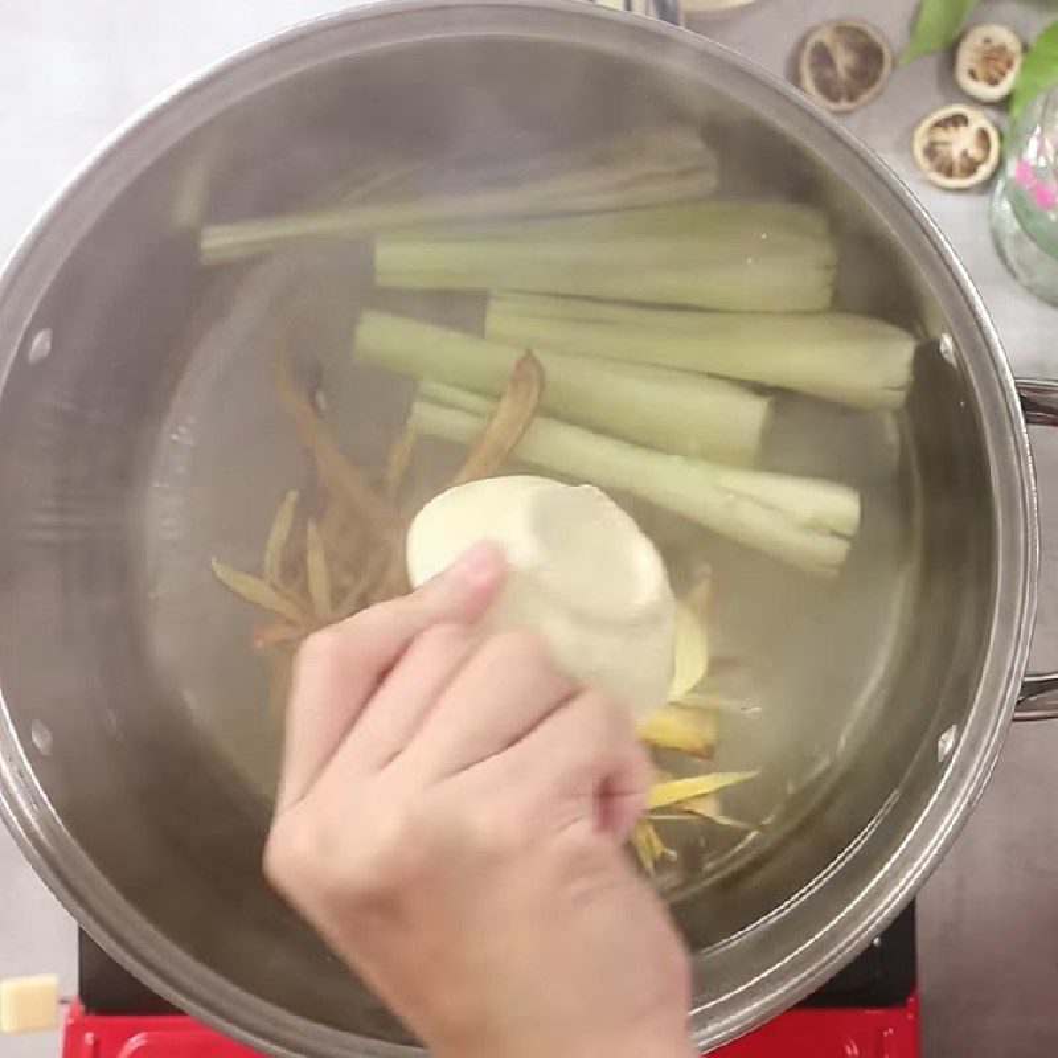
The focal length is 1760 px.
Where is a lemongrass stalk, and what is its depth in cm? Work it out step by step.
Location: (509, 195)
Opposite edges: (200, 246), (716, 159)
Apparent size = √((716 - 200)² + (246 - 159)²) = 523 px
Real size ≈ 18.3 cm
Distance = focal length · real size / apparent size = 1760 · 18.3 / 523 = 61.6 cm
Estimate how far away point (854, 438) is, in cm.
61.8
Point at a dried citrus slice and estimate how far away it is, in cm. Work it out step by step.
Location: (844, 64)
Opposite edges: (804, 89), (885, 39)
Apparent size = √((885 - 804)² + (89 - 39)²) = 95 px
Real size ≈ 3.5 cm
Distance = focal length · real size / apparent size = 1760 · 3.5 / 95 = 64.8 cm
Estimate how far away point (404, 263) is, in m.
0.630
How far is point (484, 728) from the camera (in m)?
0.438
